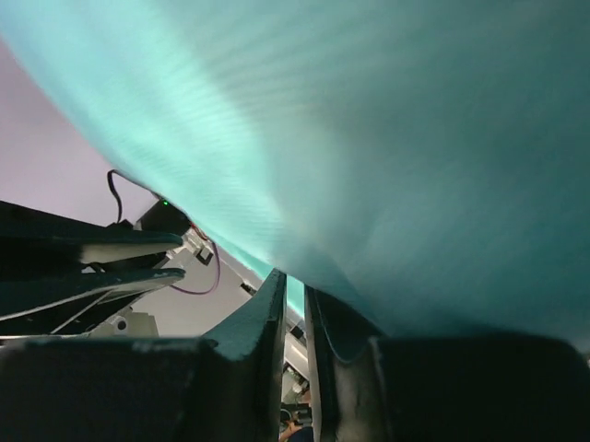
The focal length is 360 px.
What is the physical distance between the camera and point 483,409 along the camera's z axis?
0.098 feet

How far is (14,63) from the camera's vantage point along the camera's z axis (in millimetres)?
566

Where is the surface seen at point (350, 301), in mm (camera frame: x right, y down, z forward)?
(15, 22, 104)

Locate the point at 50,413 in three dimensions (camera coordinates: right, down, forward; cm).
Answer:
(-2.1, 1.6, 3.0)

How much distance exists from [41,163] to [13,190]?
0.068m

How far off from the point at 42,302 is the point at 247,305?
13.7cm

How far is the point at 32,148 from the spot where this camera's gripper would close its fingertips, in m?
0.712

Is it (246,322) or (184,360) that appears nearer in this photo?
(184,360)

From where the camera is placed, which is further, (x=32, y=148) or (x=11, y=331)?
(x=32, y=148)

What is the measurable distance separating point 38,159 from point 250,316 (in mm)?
757

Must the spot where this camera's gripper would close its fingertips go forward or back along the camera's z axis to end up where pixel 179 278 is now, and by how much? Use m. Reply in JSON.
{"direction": "forward", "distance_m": 0.068}

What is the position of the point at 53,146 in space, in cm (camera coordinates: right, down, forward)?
(-46.1, -14.7, 67.2)

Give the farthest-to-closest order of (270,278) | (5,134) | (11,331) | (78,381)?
(5,134), (11,331), (270,278), (78,381)

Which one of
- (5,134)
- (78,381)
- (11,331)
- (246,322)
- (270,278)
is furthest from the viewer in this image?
(5,134)

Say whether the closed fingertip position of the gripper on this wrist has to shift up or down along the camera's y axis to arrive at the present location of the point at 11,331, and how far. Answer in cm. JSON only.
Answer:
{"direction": "down", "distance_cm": 3.6}

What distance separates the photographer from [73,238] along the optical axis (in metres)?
0.193

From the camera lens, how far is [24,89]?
0.592 meters

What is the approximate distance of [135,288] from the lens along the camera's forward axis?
0.210m

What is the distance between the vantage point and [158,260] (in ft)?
1.694

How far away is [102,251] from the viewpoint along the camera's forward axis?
0.214 meters

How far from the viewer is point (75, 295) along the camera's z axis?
184 mm

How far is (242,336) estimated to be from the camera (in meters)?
0.075

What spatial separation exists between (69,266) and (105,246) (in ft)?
0.158

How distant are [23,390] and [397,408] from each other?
0.035m

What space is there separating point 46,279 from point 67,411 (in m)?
0.188

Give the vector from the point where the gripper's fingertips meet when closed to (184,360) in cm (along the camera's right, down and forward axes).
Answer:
(-1.0, -0.5, -11.2)
